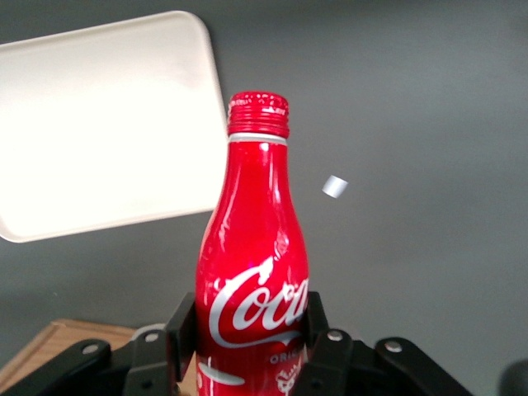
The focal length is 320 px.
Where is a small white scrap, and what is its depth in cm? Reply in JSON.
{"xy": [334, 186], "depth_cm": 47.7}
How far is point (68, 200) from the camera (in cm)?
47.4
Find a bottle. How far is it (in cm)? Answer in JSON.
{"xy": [252, 271], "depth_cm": 11.6}
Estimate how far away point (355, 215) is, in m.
0.491
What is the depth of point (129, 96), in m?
0.435
